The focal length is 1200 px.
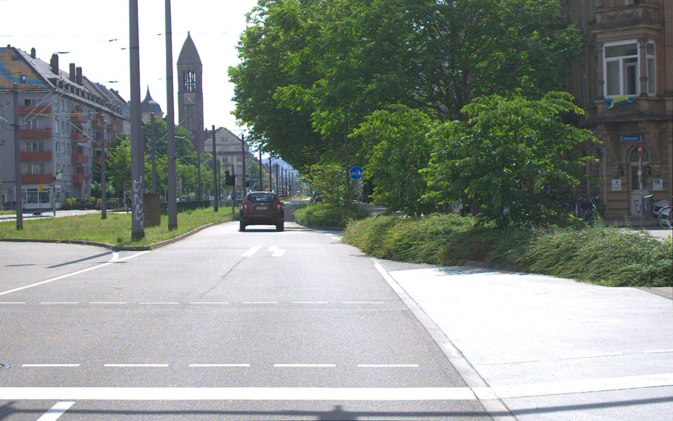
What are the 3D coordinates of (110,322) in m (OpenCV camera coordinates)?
(-2.54, 1.31, 13.62)

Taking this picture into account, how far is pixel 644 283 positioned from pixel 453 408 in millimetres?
8741

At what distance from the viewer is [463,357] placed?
35.2ft

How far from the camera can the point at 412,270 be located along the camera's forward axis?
2300cm

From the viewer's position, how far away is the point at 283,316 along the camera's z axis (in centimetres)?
1424

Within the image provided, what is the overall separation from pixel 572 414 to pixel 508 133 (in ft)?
56.9

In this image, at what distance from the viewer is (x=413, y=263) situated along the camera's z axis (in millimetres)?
24671

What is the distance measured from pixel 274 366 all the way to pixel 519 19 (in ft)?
140

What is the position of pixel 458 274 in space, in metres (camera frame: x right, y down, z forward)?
(2.15, 1.17, 20.82)

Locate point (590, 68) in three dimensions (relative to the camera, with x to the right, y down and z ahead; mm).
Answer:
(12420, -6600, 58127)

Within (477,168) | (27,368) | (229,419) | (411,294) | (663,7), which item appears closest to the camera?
(229,419)

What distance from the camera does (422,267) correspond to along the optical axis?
23.4m

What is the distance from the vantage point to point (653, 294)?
15.4 metres

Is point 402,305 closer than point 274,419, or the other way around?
point 274,419

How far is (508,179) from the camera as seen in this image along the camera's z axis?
22.3 metres

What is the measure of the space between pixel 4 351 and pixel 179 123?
3365cm

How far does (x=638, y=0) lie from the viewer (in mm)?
51706

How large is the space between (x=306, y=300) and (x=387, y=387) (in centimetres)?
728

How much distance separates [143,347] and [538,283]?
27.1ft

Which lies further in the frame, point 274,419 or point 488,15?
point 488,15

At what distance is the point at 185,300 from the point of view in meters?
16.6

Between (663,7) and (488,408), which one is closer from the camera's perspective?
(488,408)

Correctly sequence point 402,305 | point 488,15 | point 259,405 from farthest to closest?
point 488,15 → point 402,305 → point 259,405
